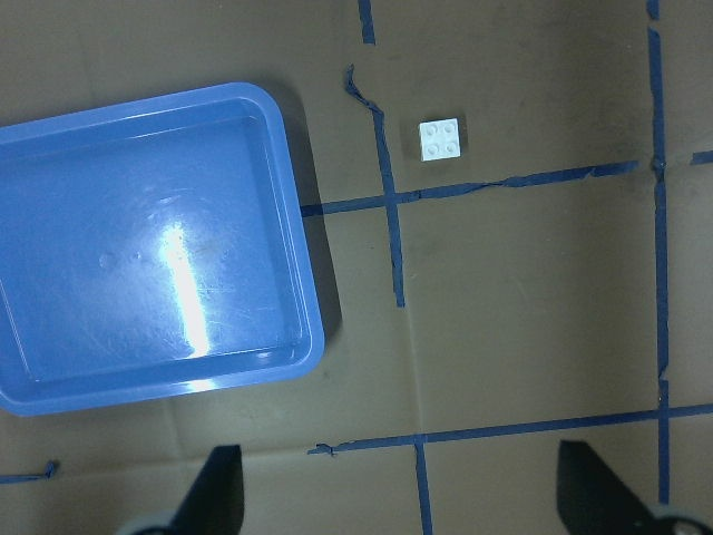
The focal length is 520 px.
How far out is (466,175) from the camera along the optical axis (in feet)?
1.51

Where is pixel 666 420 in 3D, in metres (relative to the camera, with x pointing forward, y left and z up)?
(0.497, -0.297, -0.148)

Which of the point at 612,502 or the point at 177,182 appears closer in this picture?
the point at 612,502

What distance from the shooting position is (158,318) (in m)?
0.50

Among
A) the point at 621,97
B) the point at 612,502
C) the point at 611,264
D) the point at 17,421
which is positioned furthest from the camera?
the point at 17,421

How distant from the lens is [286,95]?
1.488 feet

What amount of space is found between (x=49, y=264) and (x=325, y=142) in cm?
29.1

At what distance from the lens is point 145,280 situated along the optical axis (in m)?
0.49

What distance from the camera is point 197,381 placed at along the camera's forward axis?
0.48 m

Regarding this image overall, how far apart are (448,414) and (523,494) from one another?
11.6 centimetres

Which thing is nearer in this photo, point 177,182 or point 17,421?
point 177,182

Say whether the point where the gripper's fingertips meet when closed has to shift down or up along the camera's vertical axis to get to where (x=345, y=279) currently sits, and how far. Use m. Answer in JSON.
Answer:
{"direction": "up", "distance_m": 0.047}

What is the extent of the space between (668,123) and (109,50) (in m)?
0.49

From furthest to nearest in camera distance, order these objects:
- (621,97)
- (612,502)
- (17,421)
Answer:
(17,421) → (621,97) → (612,502)

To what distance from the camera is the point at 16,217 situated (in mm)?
489

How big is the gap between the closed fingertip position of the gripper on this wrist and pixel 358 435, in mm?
372

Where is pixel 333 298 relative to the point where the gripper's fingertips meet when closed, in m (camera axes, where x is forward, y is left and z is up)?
(0.328, 0.036, 0.029)

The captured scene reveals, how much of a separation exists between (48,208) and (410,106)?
349 millimetres

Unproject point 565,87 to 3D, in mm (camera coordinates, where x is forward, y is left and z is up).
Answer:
(441, -176, 153)

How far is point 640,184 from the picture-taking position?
0.45 m

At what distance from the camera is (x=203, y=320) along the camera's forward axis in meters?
0.50

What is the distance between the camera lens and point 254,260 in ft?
1.59

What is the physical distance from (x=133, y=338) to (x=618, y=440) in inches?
19.08

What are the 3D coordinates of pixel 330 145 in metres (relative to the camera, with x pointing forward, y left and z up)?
(0.461, 0.025, 0.108)

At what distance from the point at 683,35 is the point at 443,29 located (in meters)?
0.20

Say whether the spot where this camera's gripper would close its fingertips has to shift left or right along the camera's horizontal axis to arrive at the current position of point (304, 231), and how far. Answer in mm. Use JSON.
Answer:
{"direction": "left", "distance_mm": 58}

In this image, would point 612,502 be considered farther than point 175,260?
No
